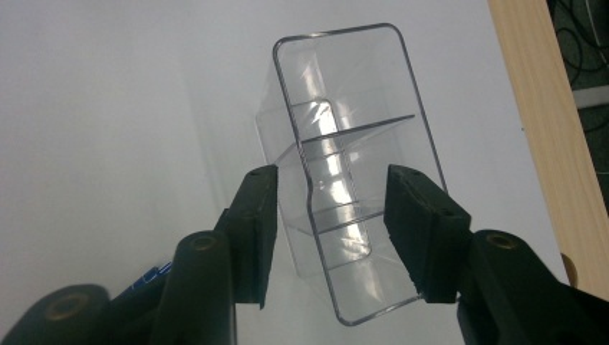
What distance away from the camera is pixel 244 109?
22.5 cm

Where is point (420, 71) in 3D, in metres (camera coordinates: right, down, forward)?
(0.098, -0.085, 0.262)

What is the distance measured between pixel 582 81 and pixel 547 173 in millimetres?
1233

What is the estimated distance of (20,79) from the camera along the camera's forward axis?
0.20 metres

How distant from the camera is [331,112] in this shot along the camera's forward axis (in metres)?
0.24

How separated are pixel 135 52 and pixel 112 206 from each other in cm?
10.5

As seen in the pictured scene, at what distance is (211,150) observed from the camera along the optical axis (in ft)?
0.71

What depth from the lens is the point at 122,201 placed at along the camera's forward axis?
20.1 centimetres

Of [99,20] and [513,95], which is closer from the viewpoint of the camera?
[99,20]

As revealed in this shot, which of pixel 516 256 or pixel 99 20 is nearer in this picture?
pixel 516 256

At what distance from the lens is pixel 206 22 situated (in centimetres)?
22.6

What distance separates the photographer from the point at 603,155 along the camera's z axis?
1.18 meters

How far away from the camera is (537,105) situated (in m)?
0.31

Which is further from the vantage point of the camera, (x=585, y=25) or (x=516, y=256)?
(x=585, y=25)

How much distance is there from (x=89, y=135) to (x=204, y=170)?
7.5 cm

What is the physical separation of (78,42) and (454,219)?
0.25m

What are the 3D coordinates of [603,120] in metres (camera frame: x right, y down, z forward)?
(1.152, -0.199, 1.192)
